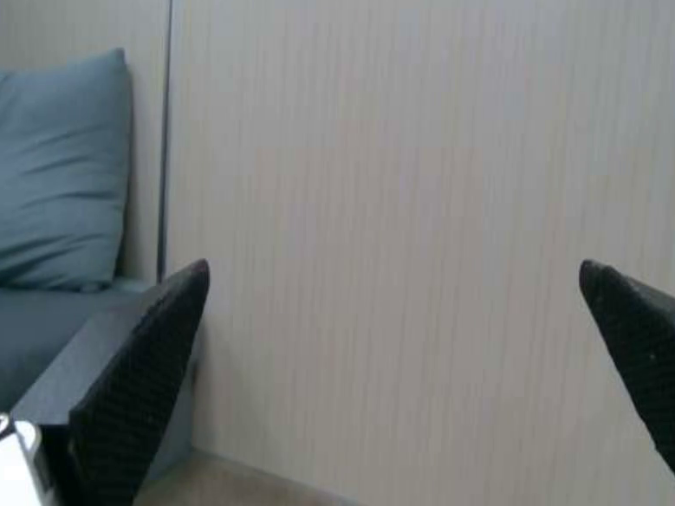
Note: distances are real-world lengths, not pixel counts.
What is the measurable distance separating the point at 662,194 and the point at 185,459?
105.5 centimetres

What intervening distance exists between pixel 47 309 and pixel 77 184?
239 millimetres

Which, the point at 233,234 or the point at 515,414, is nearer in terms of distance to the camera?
the point at 515,414

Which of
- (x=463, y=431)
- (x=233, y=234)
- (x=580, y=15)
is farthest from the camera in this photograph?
(x=233, y=234)

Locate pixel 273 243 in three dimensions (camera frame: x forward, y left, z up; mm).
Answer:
(921, 136, 14)

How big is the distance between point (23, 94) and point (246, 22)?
0.505 meters

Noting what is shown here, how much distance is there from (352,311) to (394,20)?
16.79 inches

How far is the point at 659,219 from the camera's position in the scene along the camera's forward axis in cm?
64.1

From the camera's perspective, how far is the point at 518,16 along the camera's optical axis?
2.272 ft

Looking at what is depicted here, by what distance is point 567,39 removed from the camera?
667mm

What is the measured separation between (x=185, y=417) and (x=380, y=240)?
585 mm

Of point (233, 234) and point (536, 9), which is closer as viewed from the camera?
point (536, 9)

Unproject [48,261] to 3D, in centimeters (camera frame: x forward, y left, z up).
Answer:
(85.5, 56.7, -1.3)

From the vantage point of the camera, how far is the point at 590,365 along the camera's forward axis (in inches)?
27.60

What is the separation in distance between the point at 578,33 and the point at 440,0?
0.230 metres

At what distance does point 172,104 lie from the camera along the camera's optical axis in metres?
0.986

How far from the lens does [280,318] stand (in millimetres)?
933

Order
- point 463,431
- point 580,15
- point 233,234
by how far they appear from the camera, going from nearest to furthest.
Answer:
point 580,15
point 463,431
point 233,234

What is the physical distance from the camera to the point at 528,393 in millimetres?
746

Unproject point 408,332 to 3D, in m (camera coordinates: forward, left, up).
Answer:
(0.823, -0.141, -0.118)

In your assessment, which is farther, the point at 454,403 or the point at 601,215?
the point at 454,403

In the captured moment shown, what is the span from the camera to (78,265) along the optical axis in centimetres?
87.6

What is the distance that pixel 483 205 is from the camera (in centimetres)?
74.4
